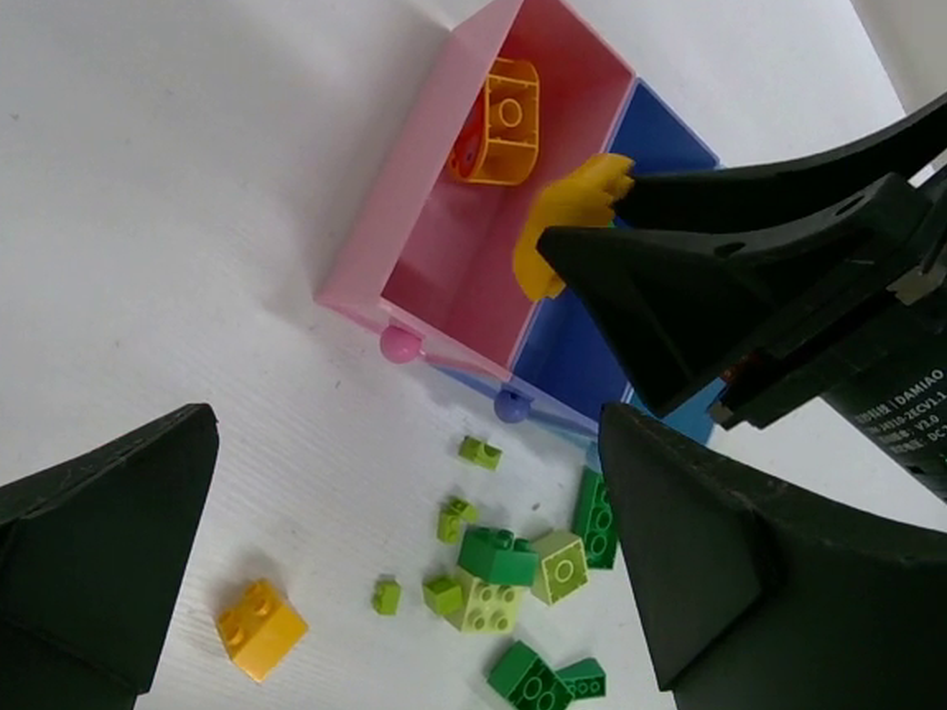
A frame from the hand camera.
1. Tell me the gap between the fingertips and the orange-yellow brick. I need it in millimeters. Answer in JSON.
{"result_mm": 187}
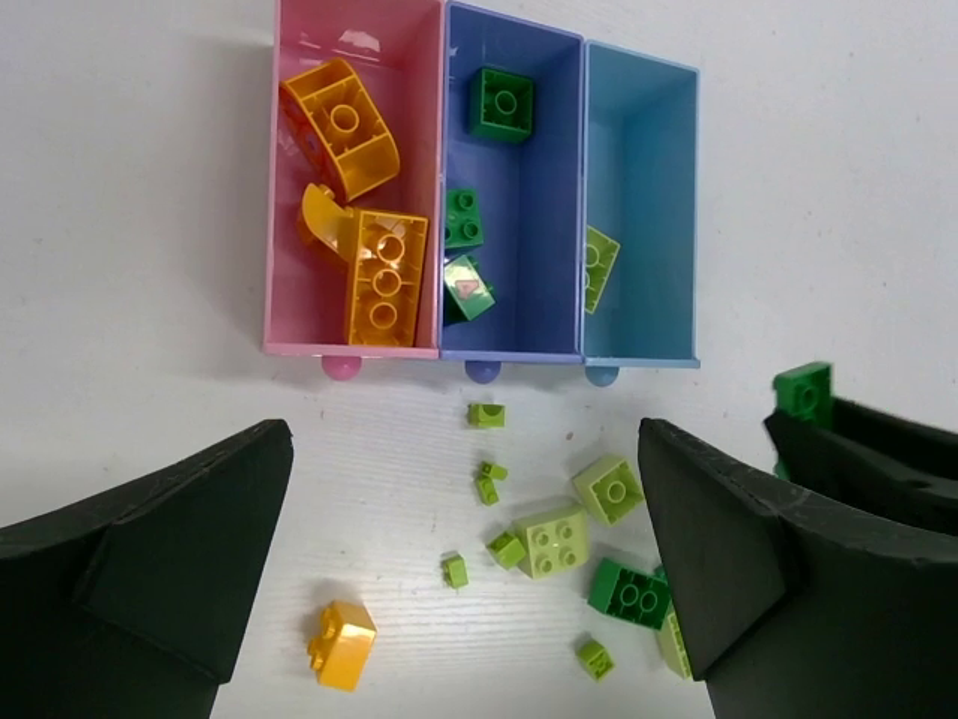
2. Tell me the gap between the fingertips and the periwinkle bin at pixel (527, 183). I need it in millimeters. Answer in JSON.
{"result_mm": 234}
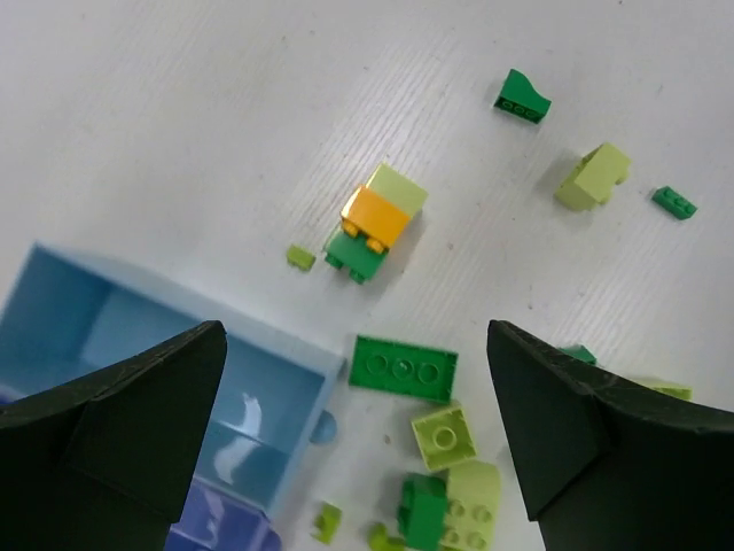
3. Tell me the gap between the fingertips and the light blue bin at pixel (83, 312). I need it in millimeters. Answer in JSON.
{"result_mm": 215}
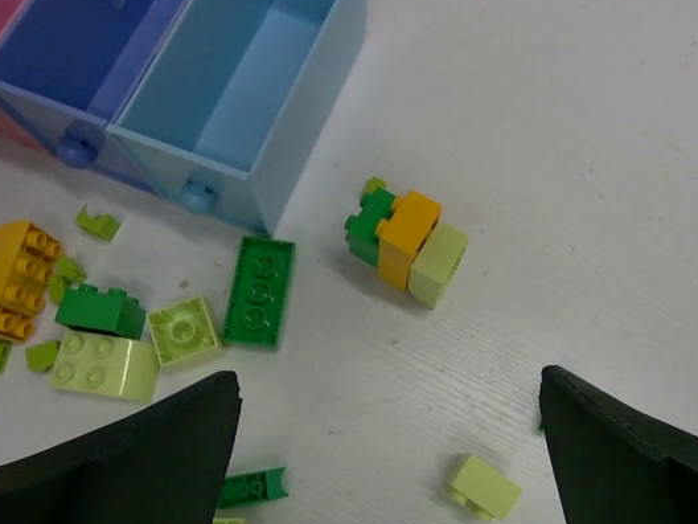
4. Tell me the gap between the fingertips and the orange-yellow brick at pixel (402, 234). I need it in millimeters. Answer in JSON.
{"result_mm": 126}
